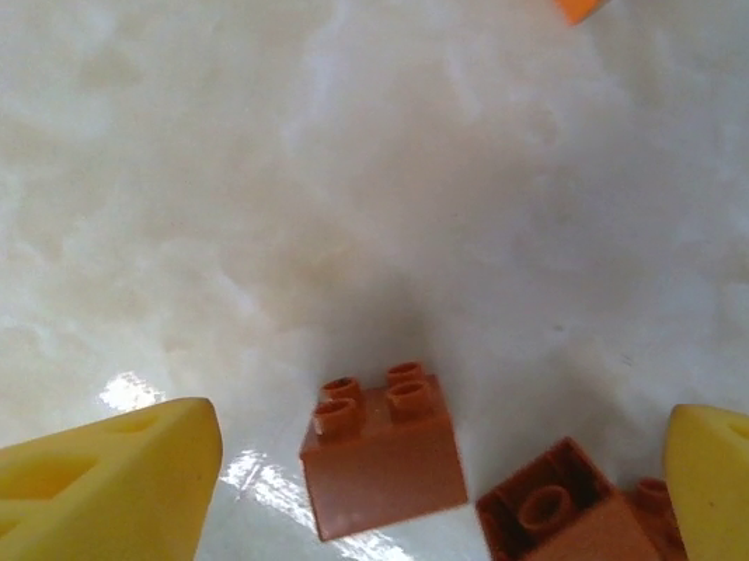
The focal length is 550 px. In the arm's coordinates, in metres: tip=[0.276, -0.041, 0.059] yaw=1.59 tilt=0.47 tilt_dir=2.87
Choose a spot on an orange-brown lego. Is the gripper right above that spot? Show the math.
Orange-brown lego: at (379, 455)
Going straight down, the gripper lands at: (425, 391)
Gap right in the picture ≈ -0.010 m
Gap up in the picture ≈ -0.012 m
Picture right, in the arm's axes = (cos(yaw), sin(yaw)) = (cos(1.59), sin(1.59)) = (-0.019, 1.000)
Picture up, in the arm's axes = (-sin(yaw), cos(yaw)) = (-1.000, -0.019)
Move = gap right × picture right + gap up × picture up = -0.010 × (-0.019, 1.000) + (-0.012) × (-1.000, -0.019) = (0.012, -0.010) m
New position = tip + move = (0.276, -0.041) + (0.012, -0.010) = (0.288, -0.051) m
Length of the move = √(0.012² + (-0.010)²) = 0.016 m
Lined up (within 0.02 m)? 0.016 < 0.02, so yes
